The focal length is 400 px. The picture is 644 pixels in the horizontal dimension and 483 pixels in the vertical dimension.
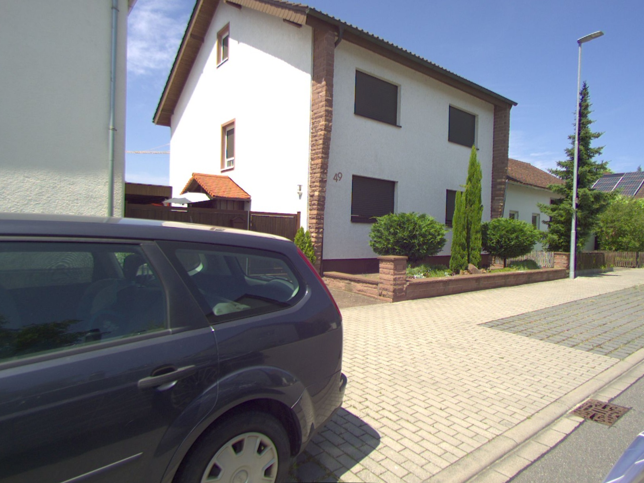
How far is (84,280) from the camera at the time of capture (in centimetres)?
278

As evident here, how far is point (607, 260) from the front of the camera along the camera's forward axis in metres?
16.3

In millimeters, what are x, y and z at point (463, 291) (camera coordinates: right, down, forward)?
(3419, 1162, 9615)

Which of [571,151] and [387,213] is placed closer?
[387,213]

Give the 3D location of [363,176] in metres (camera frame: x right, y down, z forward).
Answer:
(1.22, -1.85, 11.76)

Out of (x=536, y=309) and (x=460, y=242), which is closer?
(x=536, y=309)

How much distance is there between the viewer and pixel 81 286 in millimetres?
2805

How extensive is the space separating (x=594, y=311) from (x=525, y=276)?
388 centimetres

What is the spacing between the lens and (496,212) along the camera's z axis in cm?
1591

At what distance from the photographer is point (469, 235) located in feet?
40.5

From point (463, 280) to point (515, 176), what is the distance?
9570 millimetres

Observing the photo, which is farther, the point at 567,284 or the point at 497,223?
the point at 497,223

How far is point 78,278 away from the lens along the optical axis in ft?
9.15

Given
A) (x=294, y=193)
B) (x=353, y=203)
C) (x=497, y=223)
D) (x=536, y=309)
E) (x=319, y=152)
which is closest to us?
(x=536, y=309)

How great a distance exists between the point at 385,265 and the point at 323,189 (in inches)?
116

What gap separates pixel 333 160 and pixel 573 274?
9.47 meters

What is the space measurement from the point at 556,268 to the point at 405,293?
756 centimetres

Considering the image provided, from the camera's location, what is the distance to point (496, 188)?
15906 mm

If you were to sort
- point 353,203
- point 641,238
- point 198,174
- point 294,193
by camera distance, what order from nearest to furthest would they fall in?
point 294,193 < point 353,203 < point 198,174 < point 641,238

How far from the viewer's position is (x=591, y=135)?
1390cm

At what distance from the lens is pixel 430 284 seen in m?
8.75

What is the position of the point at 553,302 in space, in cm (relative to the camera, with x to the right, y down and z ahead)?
(503, 128, 857)

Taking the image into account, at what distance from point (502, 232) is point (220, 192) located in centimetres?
903
